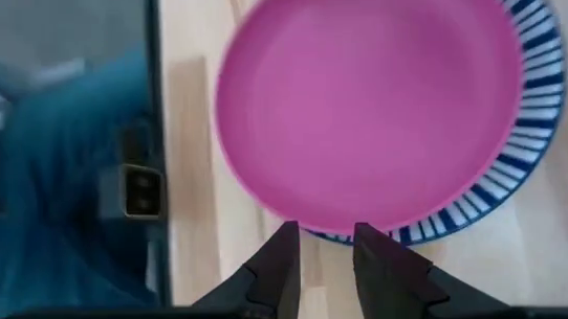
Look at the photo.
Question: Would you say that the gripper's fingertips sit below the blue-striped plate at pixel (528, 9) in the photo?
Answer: Yes

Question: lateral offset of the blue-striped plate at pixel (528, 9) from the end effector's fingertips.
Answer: Right 12.6 cm

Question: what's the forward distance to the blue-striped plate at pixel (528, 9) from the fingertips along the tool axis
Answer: 12.8 cm

